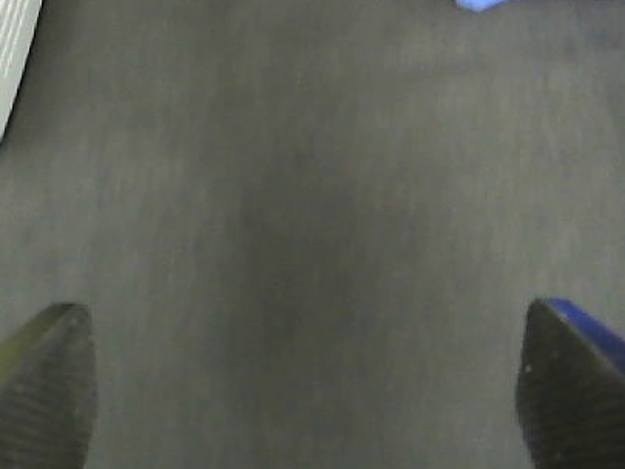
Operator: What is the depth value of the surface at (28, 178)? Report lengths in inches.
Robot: About 16.8 in.
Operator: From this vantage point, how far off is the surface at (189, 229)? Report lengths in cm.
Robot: About 43.3 cm.
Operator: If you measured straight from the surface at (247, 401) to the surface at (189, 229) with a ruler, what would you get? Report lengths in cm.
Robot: About 10.0 cm.
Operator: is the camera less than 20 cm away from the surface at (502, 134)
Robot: No.
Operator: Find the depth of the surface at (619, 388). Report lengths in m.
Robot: About 0.093 m.
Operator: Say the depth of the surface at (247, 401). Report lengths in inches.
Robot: About 16.9 in.
